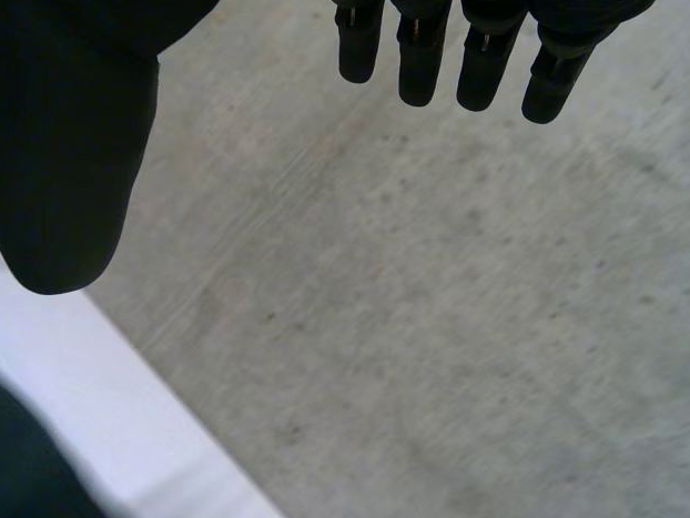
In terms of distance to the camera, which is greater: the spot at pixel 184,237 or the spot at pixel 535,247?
spot at pixel 184,237
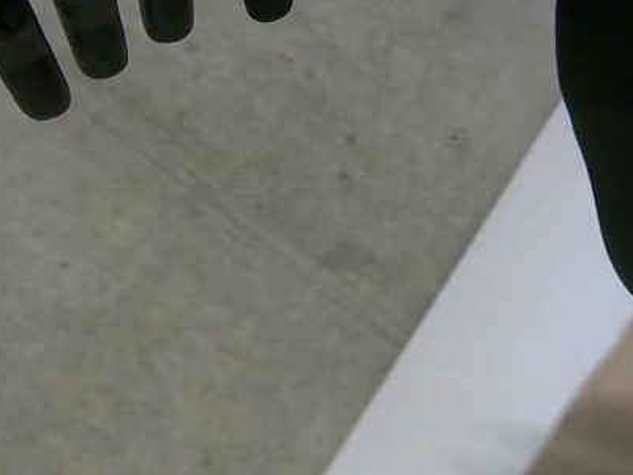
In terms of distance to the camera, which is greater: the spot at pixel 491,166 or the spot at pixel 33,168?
spot at pixel 491,166
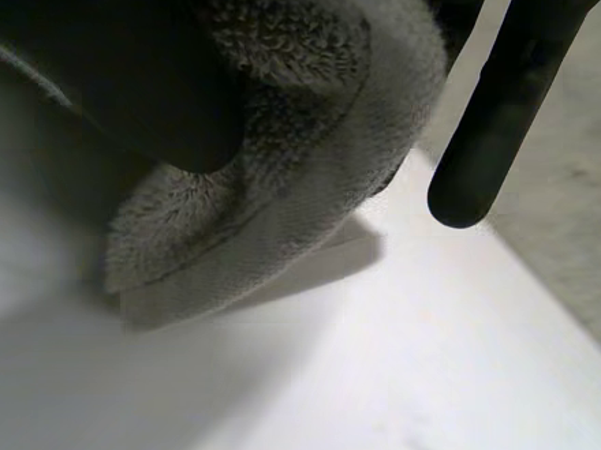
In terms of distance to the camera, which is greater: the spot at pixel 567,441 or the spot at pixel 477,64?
spot at pixel 477,64
